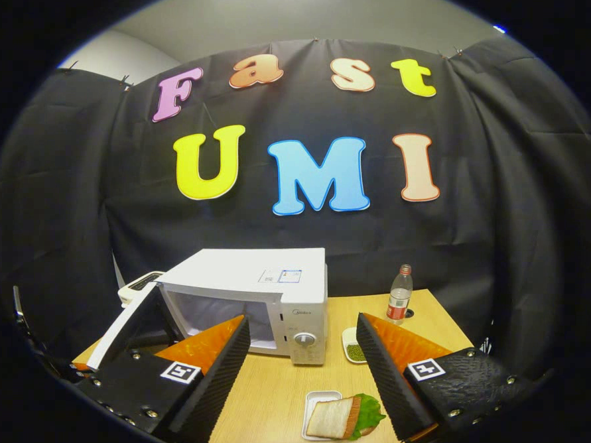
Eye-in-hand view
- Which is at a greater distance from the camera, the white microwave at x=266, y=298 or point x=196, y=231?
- I'd go with point x=196, y=231.
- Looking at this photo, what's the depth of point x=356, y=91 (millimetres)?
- Maybe 652 mm.
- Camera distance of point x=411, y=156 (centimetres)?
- I'd estimate 68.0 cm.
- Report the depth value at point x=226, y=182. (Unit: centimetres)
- Its depth is about 71.0 cm.
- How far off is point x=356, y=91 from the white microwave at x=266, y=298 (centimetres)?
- roughly 83.8 cm
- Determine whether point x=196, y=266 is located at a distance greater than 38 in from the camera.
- no
